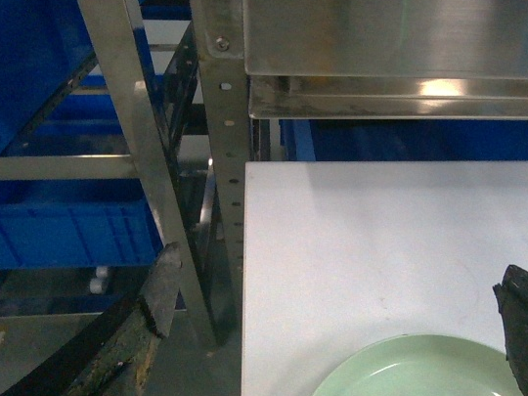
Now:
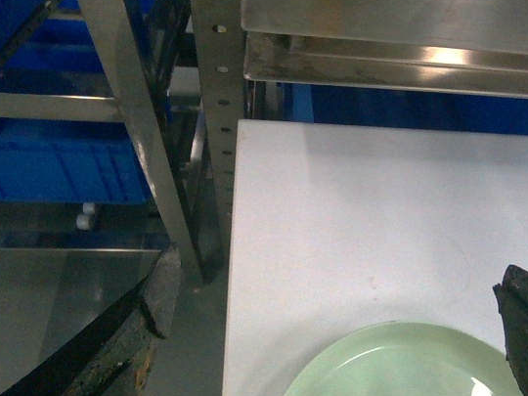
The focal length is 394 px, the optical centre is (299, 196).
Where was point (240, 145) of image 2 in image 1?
[248, 184]
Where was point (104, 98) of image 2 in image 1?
[121, 155]
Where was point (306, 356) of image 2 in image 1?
[322, 376]
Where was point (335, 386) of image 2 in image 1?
out of view
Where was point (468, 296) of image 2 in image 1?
[479, 311]
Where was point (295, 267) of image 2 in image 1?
[307, 292]
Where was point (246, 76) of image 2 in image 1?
[251, 116]
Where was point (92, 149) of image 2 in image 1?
[106, 211]
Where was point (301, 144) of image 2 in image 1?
[305, 180]
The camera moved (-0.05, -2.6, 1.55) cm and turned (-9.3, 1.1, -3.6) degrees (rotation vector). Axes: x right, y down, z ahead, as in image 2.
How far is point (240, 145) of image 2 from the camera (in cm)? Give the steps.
In image 1: (248, 184)
Lens distortion: small
Without the rotation = (248, 184) rotated by (9.3, -1.1, 3.6) degrees = (242, 115)
Disparity in y = 115 - 145 = -30 px
Pixels from centre = 115 - 196 = -81 px
Depth = (focal length * move down - pixels from centre * move ahead) / disparity = (394 * (-2.6) - (-81) * 1.55) / (-30) = (-1024.4 - (-125.55)) / (-30) = -898.85 / (-30) = 30.0 cm
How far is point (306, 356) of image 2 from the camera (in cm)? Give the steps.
In image 1: (322, 376)
Lens distortion: small
Without the rotation = (322, 376) rotated by (9.3, -1.1, 3.6) degrees = (305, 304)
Disparity in y = 304 - 356 = -52 px
Pixels from centre = 304 - 196 = 108 px
Depth = (focal length * move down - pixels from centre * move ahead) / disparity = (394 * (-2.6) - 108 * 1.55) / (-52) = (-1024.4 - 167.4) / (-52) = -1191.8 / (-52) = 22.9 cm
